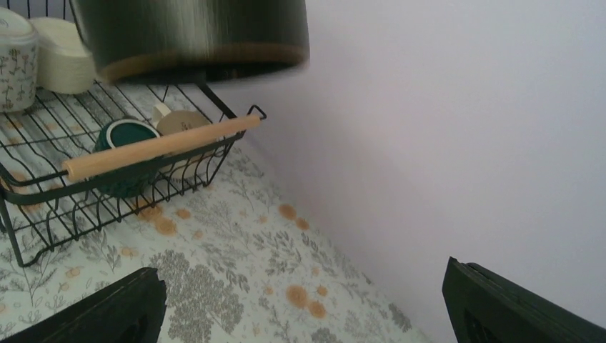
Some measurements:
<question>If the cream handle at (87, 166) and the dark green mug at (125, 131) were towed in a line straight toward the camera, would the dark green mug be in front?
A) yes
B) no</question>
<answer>B)</answer>
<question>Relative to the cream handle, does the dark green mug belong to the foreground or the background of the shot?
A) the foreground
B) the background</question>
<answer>B)</answer>
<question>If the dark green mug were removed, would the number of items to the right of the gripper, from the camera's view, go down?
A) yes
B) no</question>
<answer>B)</answer>
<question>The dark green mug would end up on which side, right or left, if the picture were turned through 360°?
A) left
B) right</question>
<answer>A)</answer>
